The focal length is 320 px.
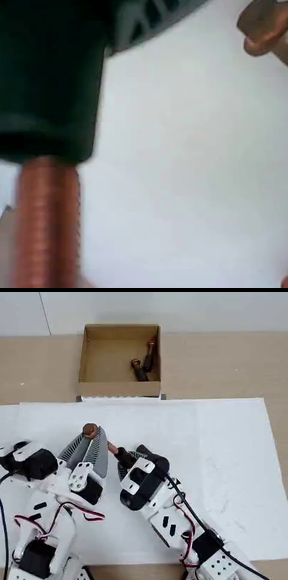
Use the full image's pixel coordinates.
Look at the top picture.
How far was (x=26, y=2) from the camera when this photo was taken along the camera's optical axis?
0.074 m

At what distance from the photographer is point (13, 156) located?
7.4 centimetres

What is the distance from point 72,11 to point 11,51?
16 millimetres

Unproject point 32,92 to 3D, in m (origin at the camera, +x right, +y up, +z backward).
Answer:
(-0.022, 0.010, -0.067)

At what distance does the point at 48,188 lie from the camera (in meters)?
0.070

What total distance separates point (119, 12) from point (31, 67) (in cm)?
2.7

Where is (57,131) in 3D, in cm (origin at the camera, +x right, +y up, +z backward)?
(-1.8, 0.3, -6.8)

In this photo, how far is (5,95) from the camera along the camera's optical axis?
0.068m

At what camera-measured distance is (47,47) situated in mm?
71

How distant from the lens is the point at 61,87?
0.070 m

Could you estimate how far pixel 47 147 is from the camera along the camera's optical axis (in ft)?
0.238

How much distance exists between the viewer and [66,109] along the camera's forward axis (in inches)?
2.72
